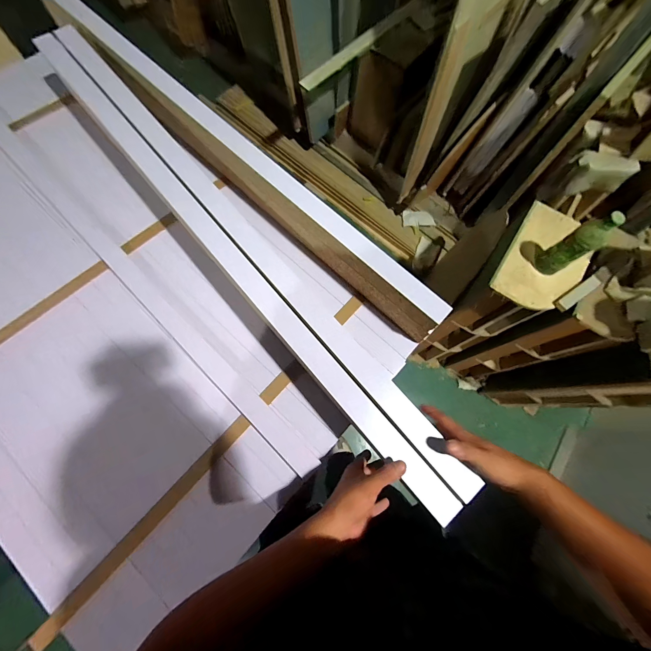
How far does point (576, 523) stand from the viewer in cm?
38.4

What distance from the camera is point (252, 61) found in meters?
1.794

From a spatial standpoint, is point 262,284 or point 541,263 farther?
point 541,263

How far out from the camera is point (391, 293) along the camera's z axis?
55.3 centimetres

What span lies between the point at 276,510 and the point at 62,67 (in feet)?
3.255

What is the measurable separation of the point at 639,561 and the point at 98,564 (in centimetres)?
74.7

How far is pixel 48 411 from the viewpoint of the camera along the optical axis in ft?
1.784

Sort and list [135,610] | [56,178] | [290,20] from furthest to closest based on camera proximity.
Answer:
[290,20], [56,178], [135,610]

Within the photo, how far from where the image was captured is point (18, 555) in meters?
0.480

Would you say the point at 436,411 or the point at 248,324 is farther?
the point at 248,324

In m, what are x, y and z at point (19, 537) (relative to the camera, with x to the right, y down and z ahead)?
(-0.491, 0.340, 0.490)

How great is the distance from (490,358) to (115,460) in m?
1.397

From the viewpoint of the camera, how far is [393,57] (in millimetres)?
1342

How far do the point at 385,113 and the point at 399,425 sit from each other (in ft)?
5.339

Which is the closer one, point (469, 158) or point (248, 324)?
point (248, 324)

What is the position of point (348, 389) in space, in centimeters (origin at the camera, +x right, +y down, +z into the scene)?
(3.7, 10.0, 47.8)

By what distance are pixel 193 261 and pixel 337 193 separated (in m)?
1.481

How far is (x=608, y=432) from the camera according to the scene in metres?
1.357

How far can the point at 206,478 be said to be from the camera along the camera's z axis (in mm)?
528

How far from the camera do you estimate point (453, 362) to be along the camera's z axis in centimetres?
155.2

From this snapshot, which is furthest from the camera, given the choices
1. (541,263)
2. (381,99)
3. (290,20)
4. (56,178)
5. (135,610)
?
(381,99)

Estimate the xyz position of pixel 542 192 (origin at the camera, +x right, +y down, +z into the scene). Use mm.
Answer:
(910, -558, 1277)

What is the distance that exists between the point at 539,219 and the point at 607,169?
40.7cm
